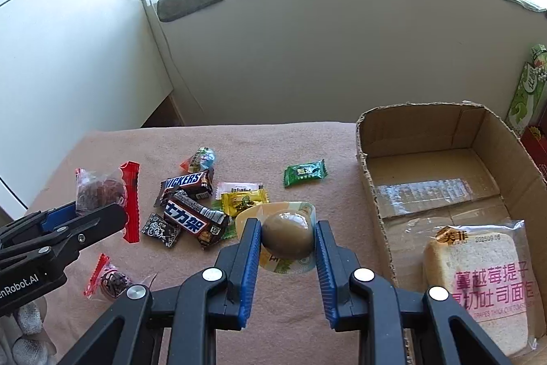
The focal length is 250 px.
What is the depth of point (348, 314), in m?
0.064
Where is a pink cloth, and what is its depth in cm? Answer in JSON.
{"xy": [283, 355], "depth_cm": 14.5}
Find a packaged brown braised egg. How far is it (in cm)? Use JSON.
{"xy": [287, 234], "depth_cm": 10.9}
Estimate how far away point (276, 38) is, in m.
0.613
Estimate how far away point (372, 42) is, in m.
0.576
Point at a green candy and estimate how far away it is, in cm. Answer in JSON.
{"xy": [304, 173], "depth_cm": 26.1}
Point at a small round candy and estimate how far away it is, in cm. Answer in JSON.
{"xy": [199, 159], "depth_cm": 28.7}
